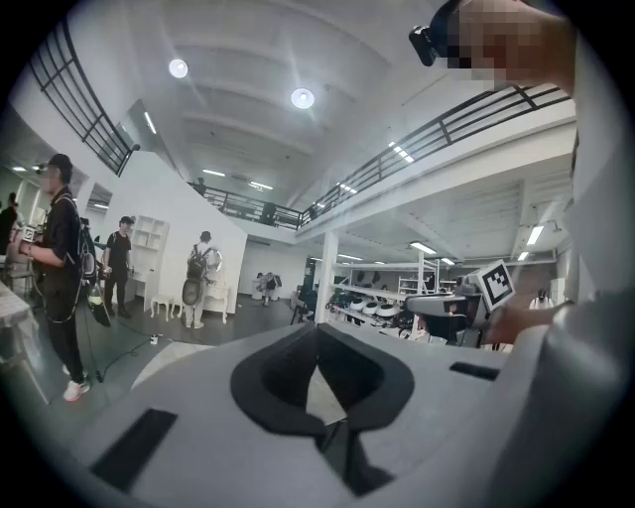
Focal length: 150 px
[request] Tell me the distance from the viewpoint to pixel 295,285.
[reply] 588.9 centimetres
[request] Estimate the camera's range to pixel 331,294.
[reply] 317.0 centimetres
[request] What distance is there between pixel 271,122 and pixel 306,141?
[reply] 138.9 centimetres
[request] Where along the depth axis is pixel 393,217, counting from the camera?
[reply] 234.9 centimetres
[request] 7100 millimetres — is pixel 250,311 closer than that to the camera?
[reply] yep
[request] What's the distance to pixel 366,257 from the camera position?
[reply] 541.5 centimetres
